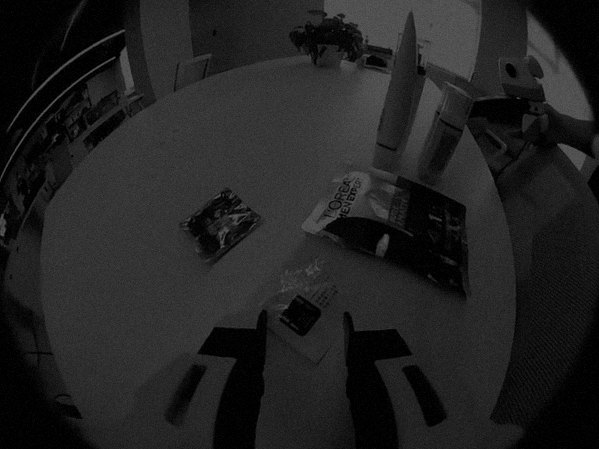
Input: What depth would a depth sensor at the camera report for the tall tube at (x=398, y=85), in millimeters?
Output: 133 mm
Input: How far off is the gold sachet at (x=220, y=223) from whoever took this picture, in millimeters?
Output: 171 mm
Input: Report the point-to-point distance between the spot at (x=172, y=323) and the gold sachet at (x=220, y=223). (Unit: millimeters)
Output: 100 mm
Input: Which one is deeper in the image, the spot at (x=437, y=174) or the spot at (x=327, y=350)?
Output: The spot at (x=437, y=174)
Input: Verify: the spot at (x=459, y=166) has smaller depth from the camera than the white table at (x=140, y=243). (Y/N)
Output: N
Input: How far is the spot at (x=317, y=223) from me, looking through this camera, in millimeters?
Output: 168 mm
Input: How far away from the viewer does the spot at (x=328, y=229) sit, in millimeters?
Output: 162 mm
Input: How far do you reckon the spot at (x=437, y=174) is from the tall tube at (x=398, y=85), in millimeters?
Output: 114 mm
